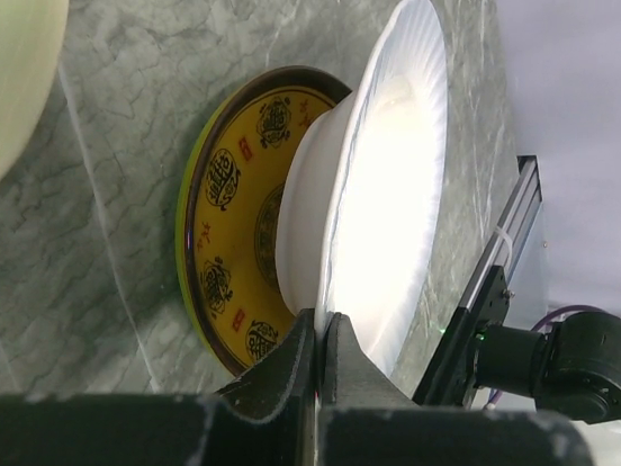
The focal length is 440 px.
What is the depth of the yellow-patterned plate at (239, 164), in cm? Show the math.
Real span ≈ 12.1 cm
Edge pixels: (212, 352), (282, 69)
Span in the image = √((282 - 212)² + (352 - 69)²) = 292 px
Depth = focal length × real span / span in the image = 440 × 12.1 / 292 = 18.2 cm
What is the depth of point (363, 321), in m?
0.23
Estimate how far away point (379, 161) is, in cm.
23.2
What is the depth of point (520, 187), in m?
0.55
